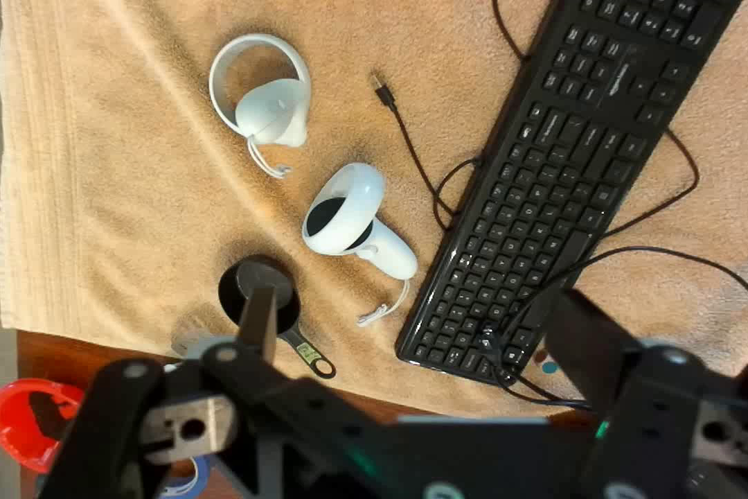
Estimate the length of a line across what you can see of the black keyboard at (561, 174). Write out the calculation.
Physical size ≈ 14.2 cm
Edges: (491, 133), (617, 207)
Size in pixels = sqrt((617 - 491)^2 + (207 - 133)^2) = 146 px
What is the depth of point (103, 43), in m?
0.485
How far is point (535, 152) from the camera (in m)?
0.457
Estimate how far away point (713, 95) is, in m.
0.445
